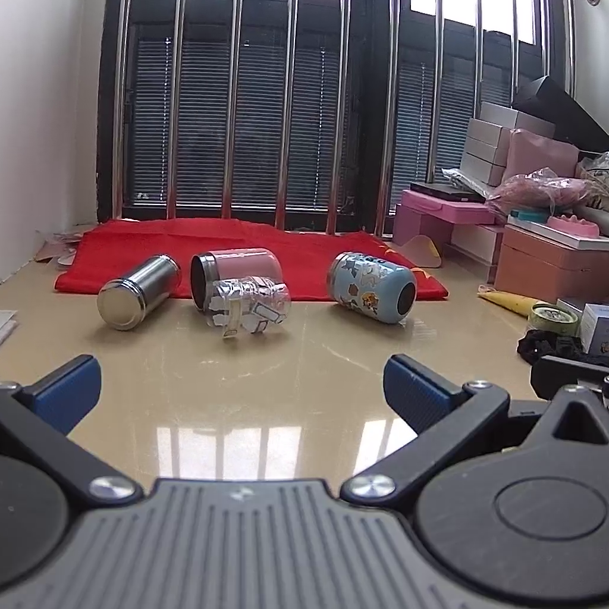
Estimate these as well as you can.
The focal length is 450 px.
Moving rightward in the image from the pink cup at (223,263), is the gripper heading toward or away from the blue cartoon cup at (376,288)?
toward
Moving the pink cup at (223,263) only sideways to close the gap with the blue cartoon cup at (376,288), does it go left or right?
right
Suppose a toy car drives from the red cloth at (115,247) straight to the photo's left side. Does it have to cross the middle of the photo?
no
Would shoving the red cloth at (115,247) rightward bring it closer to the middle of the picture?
yes
